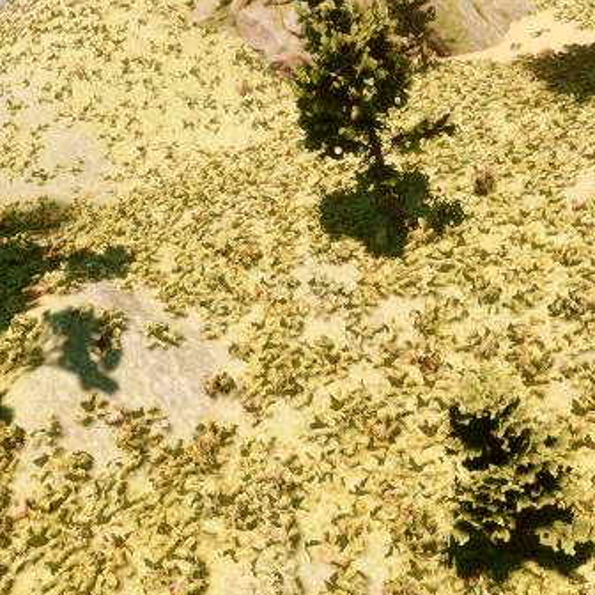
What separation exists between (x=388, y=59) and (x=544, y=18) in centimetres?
1850

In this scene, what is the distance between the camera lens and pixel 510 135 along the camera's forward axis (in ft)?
55.5

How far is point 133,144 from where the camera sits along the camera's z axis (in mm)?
22849

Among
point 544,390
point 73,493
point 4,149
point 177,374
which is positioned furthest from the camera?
point 4,149

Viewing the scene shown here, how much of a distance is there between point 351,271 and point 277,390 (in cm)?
382

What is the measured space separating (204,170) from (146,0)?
8793 millimetres

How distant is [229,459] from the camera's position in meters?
10.6

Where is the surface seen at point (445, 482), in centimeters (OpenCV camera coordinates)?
(257, 326, 969)

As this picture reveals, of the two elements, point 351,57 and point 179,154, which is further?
point 179,154

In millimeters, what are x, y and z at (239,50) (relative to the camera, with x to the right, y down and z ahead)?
(-2422, -10046, 24396)

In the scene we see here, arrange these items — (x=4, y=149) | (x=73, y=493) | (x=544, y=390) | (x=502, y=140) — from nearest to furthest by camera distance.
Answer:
(x=73, y=493)
(x=544, y=390)
(x=502, y=140)
(x=4, y=149)

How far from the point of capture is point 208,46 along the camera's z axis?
79.9 feet

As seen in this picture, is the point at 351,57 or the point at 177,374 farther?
the point at 351,57

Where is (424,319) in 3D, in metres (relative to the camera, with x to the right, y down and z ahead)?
(2.77, 0.54, 12.57)

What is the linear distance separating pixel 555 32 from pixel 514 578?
2410 centimetres

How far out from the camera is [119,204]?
59.7 feet

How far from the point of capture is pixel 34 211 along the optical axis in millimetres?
20536

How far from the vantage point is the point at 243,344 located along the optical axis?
12543 millimetres

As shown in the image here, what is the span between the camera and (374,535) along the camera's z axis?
9017mm

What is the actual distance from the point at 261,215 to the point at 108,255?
4310 millimetres

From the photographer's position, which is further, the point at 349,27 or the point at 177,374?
the point at 349,27

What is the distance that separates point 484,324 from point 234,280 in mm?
5876

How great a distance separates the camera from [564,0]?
93.9 feet
